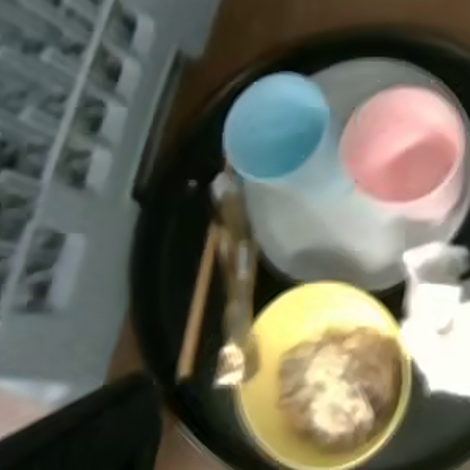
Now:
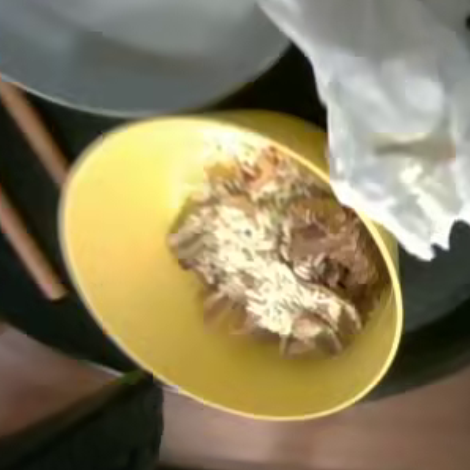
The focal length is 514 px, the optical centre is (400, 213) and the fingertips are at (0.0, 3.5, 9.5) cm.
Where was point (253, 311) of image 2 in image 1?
[313, 406]
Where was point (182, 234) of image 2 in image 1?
[289, 358]
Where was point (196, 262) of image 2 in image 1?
[289, 376]
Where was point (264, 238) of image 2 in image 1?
[340, 368]
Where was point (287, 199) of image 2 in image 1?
[362, 352]
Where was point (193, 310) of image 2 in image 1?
[274, 403]
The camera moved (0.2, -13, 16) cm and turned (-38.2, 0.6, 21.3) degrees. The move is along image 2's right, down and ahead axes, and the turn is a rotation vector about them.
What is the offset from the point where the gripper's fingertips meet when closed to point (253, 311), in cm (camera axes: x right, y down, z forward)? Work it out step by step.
Match in image 1: (313, 406)
Lens distortion: small
Corrected for the turn = (313, 406) rotated by (38.2, -0.6, -21.3) degrees = (320, 77)
Parallax in y = 77 - 311 = -234 px
Pixels from centre = 77 - 213 = -136 px
Depth = (focal length × move down - pixels from centre × move ahead) / parallax = (514 × (-13) - (-136) × 16) / (-234) = (-6682 - (-2176)) / (-234) = -4506 / (-234) = 19.3 cm
Right of the camera = (x - centre x) × depth / focal length = (253 - 400) × 19.3 / 514 = -5.5 cm
Down from the camera = (y - centre y) × depth / focal length = (311 - 213) × 19.3 / 514 = 3.7 cm
Offset = (right, down, depth) - fingertips = (-5.5, 3.7, 19.3) - (0.0, 3.5, 9.5) = (-5.5, 0.2, 9.8) cm
Between the fingers? no
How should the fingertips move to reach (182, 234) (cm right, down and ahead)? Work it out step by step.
Match in image 1: (289, 358)
Lens distortion: small
Corrected for the turn = (289, 358) rotated by (38.2, -0.6, -21.3) degrees = (277, 43)
Parallax in y = 43 - 234 = -191 px
Pixels from centre = 43 - 213 = -170 px
Depth = (focal length × move down - pixels from centre × move ahead) / parallax = (514 × (-13) - (-170) × 16) / (-191) = (-6682 - (-2720)) / (-191) = -3962 / (-191) = 20.7 cm
Right of the camera = (x - centre x) × depth / focal length = (182 - 400) × 20.7 / 514 = -8.8 cm
Down from the camera = (y - centre y) × depth / focal length = (234 - 213) × 20.7 / 514 = 0.8 cm
Offset = (right, down, depth) - fingertips = (-8.8, 0.8, 20.7) - (0.0, 3.5, 9.5) = (-8.8, -2.7, 11.2) cm
Between the fingers? no
